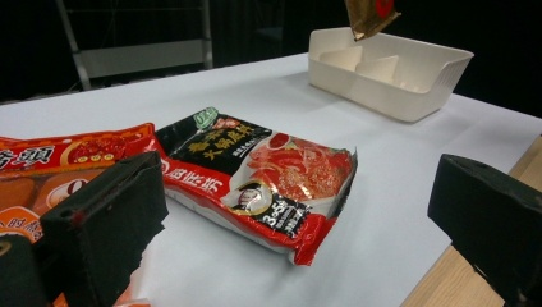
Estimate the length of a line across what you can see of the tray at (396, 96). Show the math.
True size ≈ 22.8 cm
Opposite edges: (309, 59), (452, 89)
Apparent size = √((452 - 309)² + (89 - 59)²) = 146 px
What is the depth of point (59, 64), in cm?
176.3
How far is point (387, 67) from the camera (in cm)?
48.6
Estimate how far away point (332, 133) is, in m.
0.37
